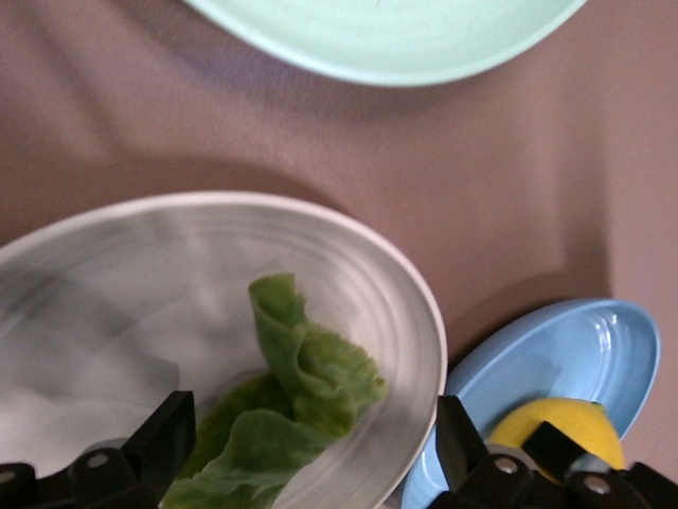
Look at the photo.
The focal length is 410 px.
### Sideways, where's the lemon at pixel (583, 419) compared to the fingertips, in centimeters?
right 14.5 cm

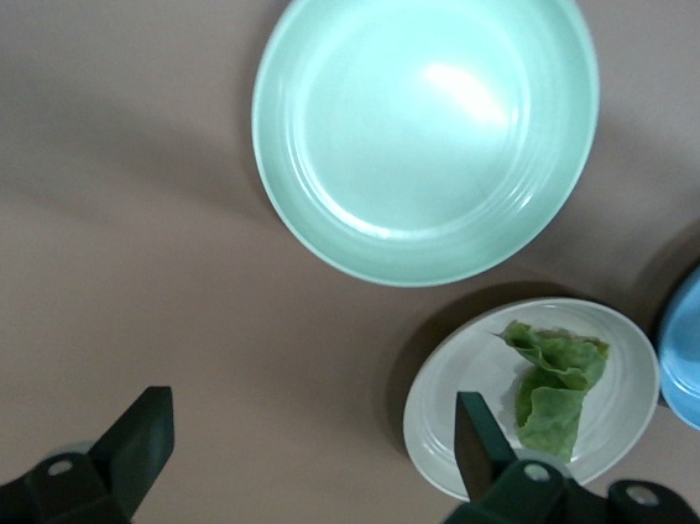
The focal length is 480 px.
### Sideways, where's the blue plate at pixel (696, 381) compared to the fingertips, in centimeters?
right 29.6 cm

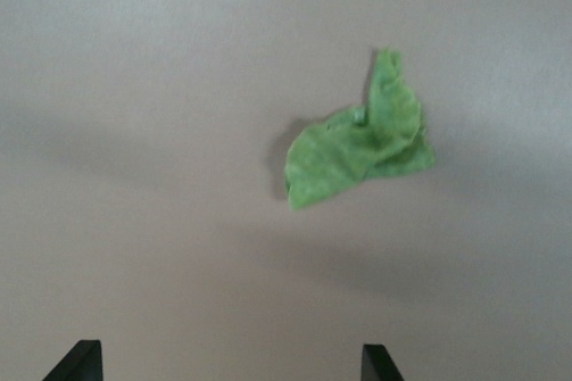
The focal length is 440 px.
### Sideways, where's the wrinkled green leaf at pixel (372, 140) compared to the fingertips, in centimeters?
right 8.9 cm

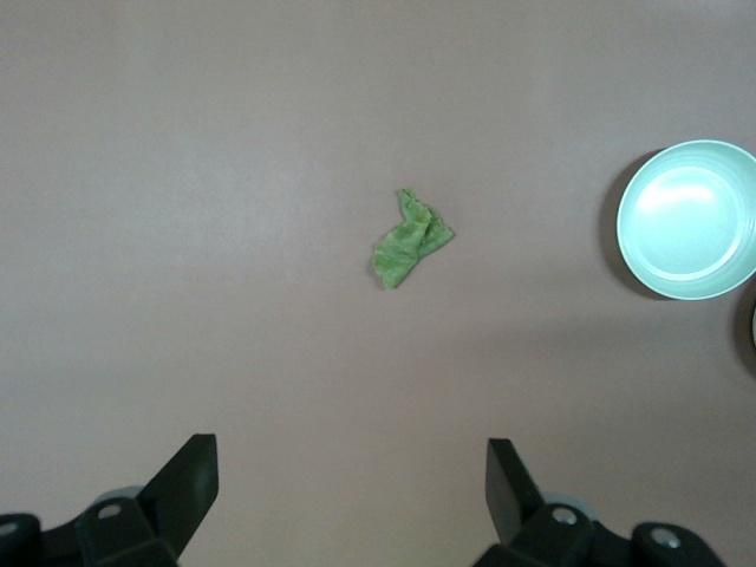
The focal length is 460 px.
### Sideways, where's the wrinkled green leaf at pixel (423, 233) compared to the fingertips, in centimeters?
right 6.3 cm

